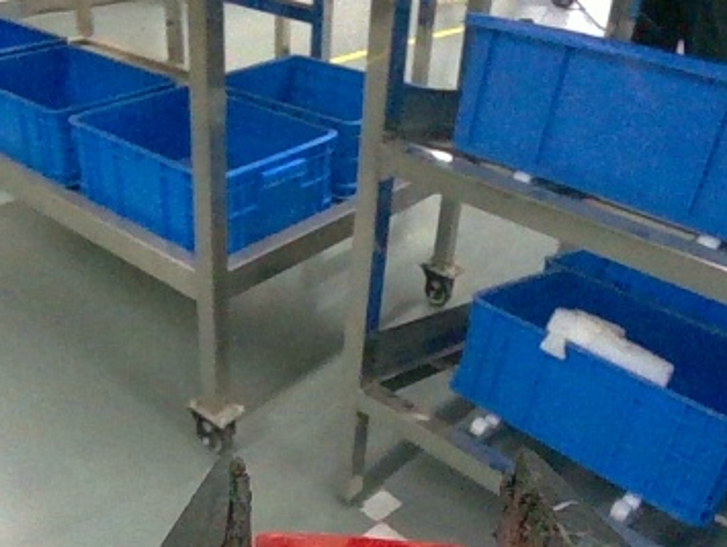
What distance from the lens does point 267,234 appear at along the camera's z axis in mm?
1489

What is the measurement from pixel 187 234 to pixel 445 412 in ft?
1.82

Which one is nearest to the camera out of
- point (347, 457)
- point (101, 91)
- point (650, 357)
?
point (650, 357)

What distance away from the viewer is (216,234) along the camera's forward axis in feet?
4.36

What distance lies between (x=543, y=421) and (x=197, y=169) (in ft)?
2.13

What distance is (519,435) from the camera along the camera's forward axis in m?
1.32

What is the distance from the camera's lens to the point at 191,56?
1.18m

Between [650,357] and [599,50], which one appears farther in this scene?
[650,357]

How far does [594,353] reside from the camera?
3.858 ft

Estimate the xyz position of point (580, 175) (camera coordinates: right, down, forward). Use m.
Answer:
(0.259, -0.117, 1.020)

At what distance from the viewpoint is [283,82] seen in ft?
6.53

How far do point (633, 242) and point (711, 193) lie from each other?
0.10m

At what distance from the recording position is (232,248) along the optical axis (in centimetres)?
142.5

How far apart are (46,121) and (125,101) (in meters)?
0.17

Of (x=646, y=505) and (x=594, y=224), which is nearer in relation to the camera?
(x=594, y=224)

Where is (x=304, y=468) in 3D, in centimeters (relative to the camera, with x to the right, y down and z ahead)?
(-11.5, 37.0, 154.3)

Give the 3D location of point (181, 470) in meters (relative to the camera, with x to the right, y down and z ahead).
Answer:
(-0.341, 0.368, 1.503)

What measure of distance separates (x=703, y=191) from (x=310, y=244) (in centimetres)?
78.1

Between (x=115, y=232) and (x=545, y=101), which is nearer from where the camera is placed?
(x=545, y=101)

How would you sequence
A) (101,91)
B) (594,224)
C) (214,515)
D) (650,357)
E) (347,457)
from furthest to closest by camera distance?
(101,91)
(347,457)
(650,357)
(594,224)
(214,515)

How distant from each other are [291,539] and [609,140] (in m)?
0.96

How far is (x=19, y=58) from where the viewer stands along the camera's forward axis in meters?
1.95

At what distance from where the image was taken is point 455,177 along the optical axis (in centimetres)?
106.8
